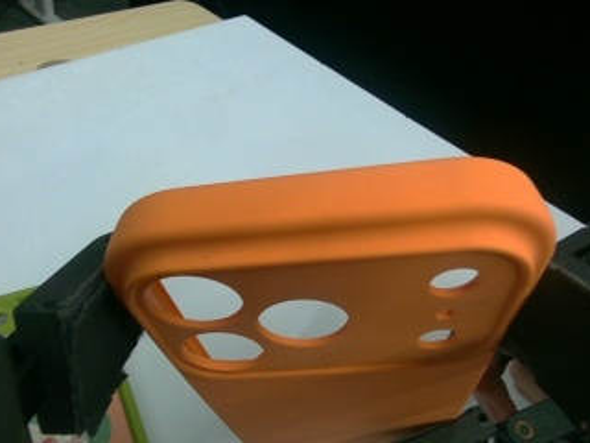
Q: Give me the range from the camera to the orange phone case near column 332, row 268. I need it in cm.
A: The camera is separated from the orange phone case near column 332, row 268 by 6.3cm.
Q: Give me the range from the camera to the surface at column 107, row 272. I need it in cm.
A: The camera is separated from the surface at column 107, row 272 by 6.8cm.
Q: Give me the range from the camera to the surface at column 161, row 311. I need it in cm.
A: The camera is separated from the surface at column 161, row 311 by 7.6cm.
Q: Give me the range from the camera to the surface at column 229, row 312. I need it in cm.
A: The camera is separated from the surface at column 229, row 312 by 24.3cm.
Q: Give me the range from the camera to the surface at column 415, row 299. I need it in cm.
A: The camera is separated from the surface at column 415, row 299 by 7.0cm.
